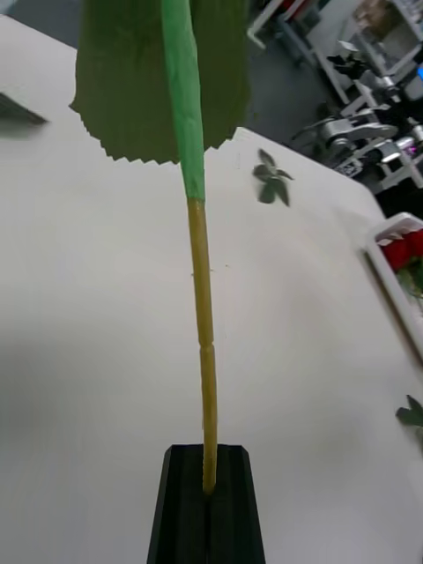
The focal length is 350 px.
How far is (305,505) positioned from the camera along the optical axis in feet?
1.12

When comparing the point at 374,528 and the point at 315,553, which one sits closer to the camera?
the point at 315,553

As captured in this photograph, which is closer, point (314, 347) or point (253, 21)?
point (314, 347)

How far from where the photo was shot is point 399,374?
0.65m

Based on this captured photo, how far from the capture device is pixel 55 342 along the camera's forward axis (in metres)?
0.25

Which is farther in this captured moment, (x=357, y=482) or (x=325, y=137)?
(x=325, y=137)

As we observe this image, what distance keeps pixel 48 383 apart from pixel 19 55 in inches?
13.47

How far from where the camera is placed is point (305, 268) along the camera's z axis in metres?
0.58

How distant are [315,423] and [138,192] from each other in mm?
339

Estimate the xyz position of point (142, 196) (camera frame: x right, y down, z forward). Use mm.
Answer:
(-75, -97, 387)

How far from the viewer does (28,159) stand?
307mm

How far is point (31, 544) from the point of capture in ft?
0.63

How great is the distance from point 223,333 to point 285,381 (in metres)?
0.10

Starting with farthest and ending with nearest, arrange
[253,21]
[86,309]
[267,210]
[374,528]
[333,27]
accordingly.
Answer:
[333,27] → [253,21] → [267,210] → [374,528] → [86,309]

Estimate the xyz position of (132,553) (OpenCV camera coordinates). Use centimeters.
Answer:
(-5.0, 17.8, 22.3)

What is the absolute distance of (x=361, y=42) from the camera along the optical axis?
6.04 m

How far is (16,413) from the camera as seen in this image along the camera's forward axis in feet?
0.70

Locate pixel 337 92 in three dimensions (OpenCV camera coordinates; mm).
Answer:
(2263, -3344, 6038)

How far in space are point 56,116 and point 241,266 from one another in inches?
10.58

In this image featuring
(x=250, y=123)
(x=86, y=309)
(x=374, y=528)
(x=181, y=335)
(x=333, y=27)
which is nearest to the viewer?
(x=86, y=309)

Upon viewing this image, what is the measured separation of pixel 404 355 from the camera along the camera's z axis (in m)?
0.71

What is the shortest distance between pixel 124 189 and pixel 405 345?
2.223ft

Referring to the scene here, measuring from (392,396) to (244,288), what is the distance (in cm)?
36.0
